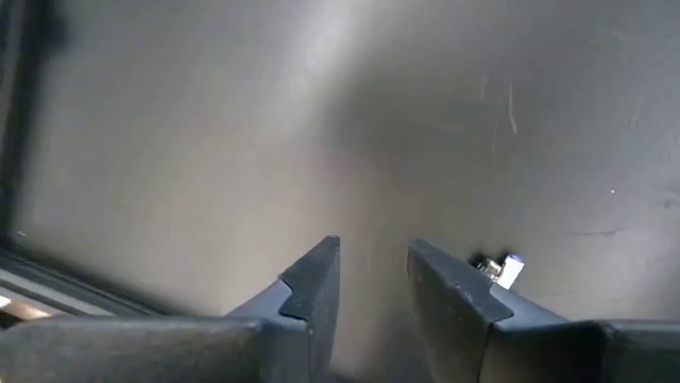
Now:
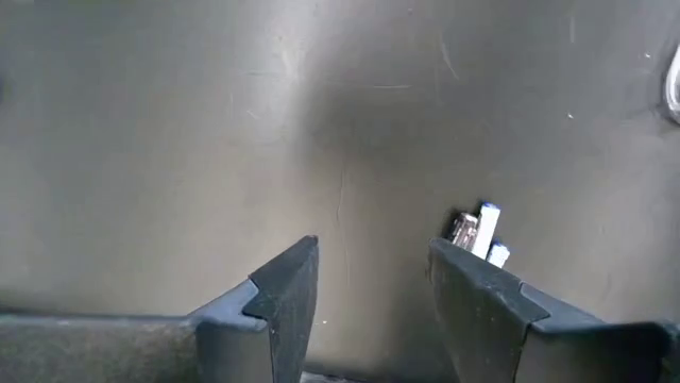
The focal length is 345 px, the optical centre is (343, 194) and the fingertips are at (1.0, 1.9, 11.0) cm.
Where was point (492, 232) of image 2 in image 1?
[511, 282]
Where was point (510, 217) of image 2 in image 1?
[531, 272]
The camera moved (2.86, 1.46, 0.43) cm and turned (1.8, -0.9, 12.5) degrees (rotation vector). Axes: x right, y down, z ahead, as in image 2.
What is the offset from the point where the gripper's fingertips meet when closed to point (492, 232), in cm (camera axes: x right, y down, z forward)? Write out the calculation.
Match in image 1: (511, 282)
Lens distortion: small
With the camera's turn undone = (511, 282) rotated by (-1.8, 0.9, -12.5) degrees = (535, 255)
Parallax in x = 535 - 492 = 43 px
Pixels from centre = 535 - 343 = 192 px
Depth = (focal length · move right - pixels from centre · move ahead) / parallax = (345 · 2.86 - 192 · 0.43) / 43 = (986.7 - 82.56) / 43 = 904.14 / 43 = 21.0 cm
Right of the camera = (x - centre x) · depth / focal length = (492 - 343) · 21.0 / 345 = 9.1 cm
Down from the camera = (y - centre y) · depth / focal length = (232 - 194) · 21.0 / 345 = 2.3 cm
From the fingertips = (right, down, depth) - fingertips = (9.1, 2.3, 21.0) - (1.0, 1.9, 11.0) = (8.1, 0.4, 10.0) cm
Between the fingers? no
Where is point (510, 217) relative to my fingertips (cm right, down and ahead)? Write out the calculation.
Match in image 1: (531, 272)
Lens distortion: small
With the camera's turn undone = (531, 272) rotated by (-1.8, 0.9, -12.5) degrees = (553, 240)
Parallax in x = 553 - 510 = 43 px
Pixels from centre = 553 - 343 = 210 px
Depth = (focal length · move right - pixels from centre · move ahead) / parallax = (345 · 2.86 - 210 · 0.43) / 43 = (986.7 - 90.3) / 43 = 896.4 / 43 = 20.8 cm
Right of the camera = (x - centre x) · depth / focal length = (510 - 343) · 20.8 / 345 = 10.1 cm
Down from the camera = (y - centre y) · depth / focal length = (217 - 194) · 20.8 / 345 = 1.4 cm
From the fingertips = (right, down, depth) - fingertips = (10.1, 1.4, 20.8) - (1.0, 1.9, 11.0) = (9.1, -0.5, 9.8) cm
Between the fingers? no
